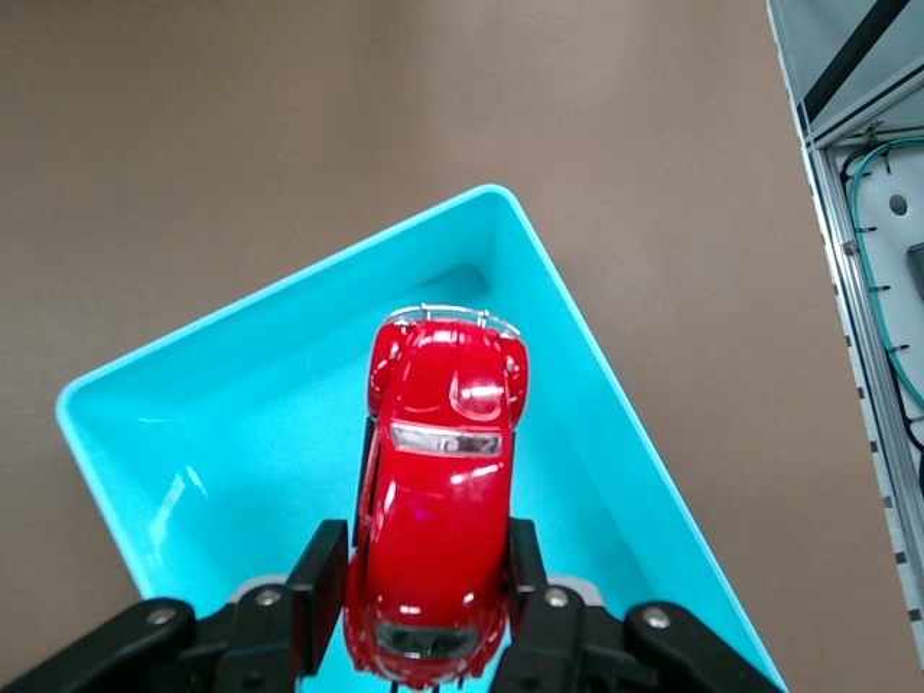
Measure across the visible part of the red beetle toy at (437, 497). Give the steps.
Actual span ≈ 3.8 cm
Edges: (359, 491), (509, 504)
Apparent span = √((509 - 359)² + (504 - 491)²) = 151 px
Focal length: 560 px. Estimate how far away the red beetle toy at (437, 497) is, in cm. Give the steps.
Distance from the camera = focal length · actual span / apparent span = 560 · 3.8 / 151 = 14.1 cm
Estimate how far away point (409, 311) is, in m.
0.170
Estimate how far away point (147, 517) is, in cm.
27.3
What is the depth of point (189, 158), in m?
0.373
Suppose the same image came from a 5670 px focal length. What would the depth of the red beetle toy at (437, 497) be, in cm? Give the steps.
Distance from the camera = focal length · actual span / apparent span = 5670 · 3.8 / 151 = 142.7 cm
